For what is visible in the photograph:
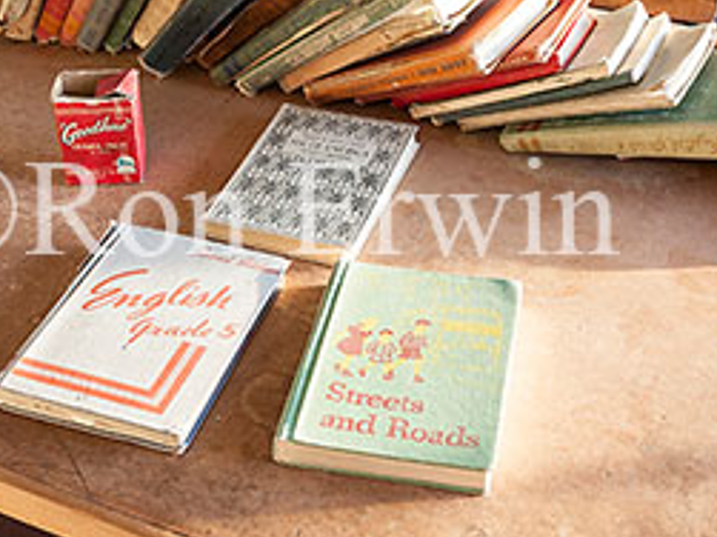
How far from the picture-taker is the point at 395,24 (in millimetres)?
1314

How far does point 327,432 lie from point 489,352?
17cm

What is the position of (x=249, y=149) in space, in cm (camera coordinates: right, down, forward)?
(-12, -13, 137)

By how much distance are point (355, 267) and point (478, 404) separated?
21 cm

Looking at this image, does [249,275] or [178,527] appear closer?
[178,527]

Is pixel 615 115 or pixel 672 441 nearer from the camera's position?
pixel 672 441

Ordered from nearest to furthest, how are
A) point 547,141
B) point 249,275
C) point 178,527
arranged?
point 178,527 → point 249,275 → point 547,141

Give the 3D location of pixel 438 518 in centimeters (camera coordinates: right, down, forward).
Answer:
(6, 19, 94)

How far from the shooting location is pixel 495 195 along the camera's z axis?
1.31 metres

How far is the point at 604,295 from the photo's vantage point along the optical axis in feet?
3.83

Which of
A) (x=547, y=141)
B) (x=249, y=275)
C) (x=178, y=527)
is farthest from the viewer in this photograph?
(x=547, y=141)

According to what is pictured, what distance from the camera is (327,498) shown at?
96 centimetres

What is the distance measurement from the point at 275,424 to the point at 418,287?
0.20 metres

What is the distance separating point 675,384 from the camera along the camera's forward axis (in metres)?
1.07

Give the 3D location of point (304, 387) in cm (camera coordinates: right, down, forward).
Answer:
(-5, 10, 102)

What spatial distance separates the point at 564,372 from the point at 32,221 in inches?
22.4

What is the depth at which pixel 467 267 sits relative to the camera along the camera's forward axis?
3.95 ft

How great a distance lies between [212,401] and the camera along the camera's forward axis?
1036 mm

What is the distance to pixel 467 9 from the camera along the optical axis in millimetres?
1344

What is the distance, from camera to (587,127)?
1345 millimetres

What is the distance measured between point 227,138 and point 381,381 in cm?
48

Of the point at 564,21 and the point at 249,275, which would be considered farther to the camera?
the point at 564,21

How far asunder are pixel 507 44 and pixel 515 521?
0.60 m
